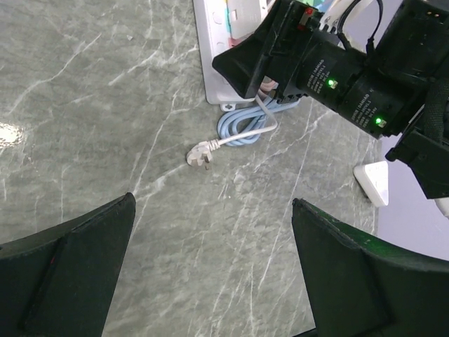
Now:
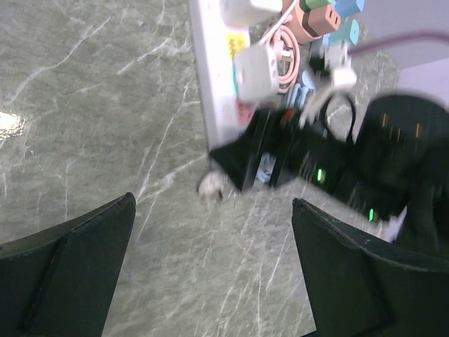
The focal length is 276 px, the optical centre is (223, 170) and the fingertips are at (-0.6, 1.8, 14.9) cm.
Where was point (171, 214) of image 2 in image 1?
[162, 215]
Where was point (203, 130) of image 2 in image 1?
[193, 136]
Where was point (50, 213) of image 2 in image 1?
[46, 216]
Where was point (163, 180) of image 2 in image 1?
[154, 184]
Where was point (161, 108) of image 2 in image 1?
[151, 116]
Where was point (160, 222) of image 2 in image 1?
[152, 224]
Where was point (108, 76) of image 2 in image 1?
[100, 87]
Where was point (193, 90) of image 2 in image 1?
[181, 98]
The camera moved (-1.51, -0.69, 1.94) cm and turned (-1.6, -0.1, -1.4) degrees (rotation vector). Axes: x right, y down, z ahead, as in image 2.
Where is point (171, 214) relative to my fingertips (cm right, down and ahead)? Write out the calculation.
Same point in image 1: (162, 215)
Lens distortion: small
Corrected for the turn = (162, 215) rotated by (1.6, 0.1, 1.4) degrees = (162, 206)
Disparity in x = 162 - 171 = -9 px, too small to triangulate
Depth: about 33.8 cm
Right of the camera = (x - centre x) * depth / focal length = (171 - 223) * 33.8 / 276 = -6.4 cm
Down from the camera = (y - centre y) * depth / focal length = (214 - 170) * 33.8 / 276 = 5.4 cm
From the fingertips = (right, down, depth) - fingertips = (-6.4, 5.4, 33.8) - (-0.6, 1.8, 14.9) = (-5.8, 3.6, 18.9) cm
Would closing now pinch that exact spot? no
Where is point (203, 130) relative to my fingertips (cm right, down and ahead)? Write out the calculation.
Same point in image 1: (193, 136)
Lens distortion: small
Corrected for the turn = (193, 136) rotated by (1.6, 0.1, 1.4) degrees = (194, 127)
Disparity in x = 194 - 203 = -9 px, too small to triangulate
Depth: about 36.6 cm
Right of the camera = (x - centre x) * depth / focal length = (203 - 223) * 36.6 / 276 = -2.7 cm
Down from the camera = (y - centre y) * depth / focal length = (130 - 170) * 36.6 / 276 = -5.3 cm
From the fingertips = (right, down, depth) - fingertips = (-2.7, -5.3, 36.6) - (-0.6, 1.8, 14.9) = (-2.1, -7.1, 21.7) cm
Would closing now pinch that exact spot? no
